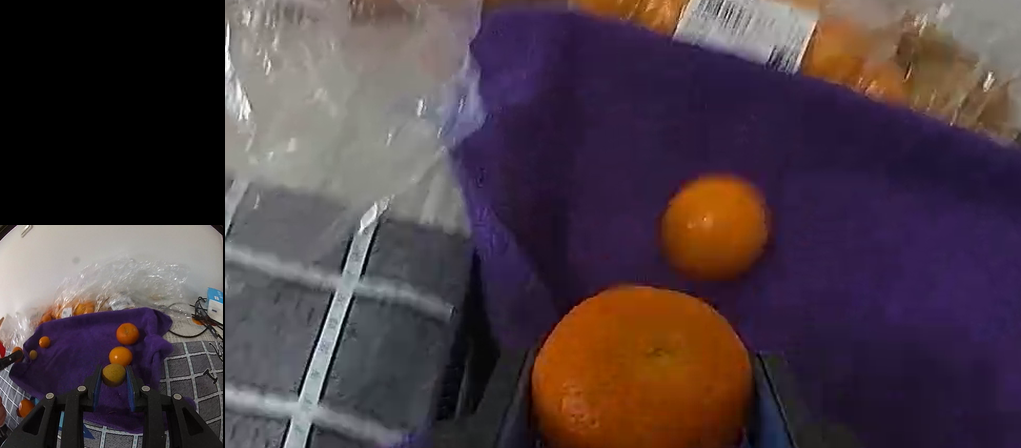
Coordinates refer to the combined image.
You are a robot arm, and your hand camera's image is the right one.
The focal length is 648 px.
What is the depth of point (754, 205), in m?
0.19
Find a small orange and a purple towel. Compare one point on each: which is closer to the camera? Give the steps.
Small orange: at (716, 227), depth ≈ 18.4 cm
Purple towel: at (915, 211), depth ≈ 25.4 cm
Compare the depths: 18.4 < 25.4
Closer to the camera: small orange
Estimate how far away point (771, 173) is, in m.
0.24
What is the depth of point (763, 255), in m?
0.21
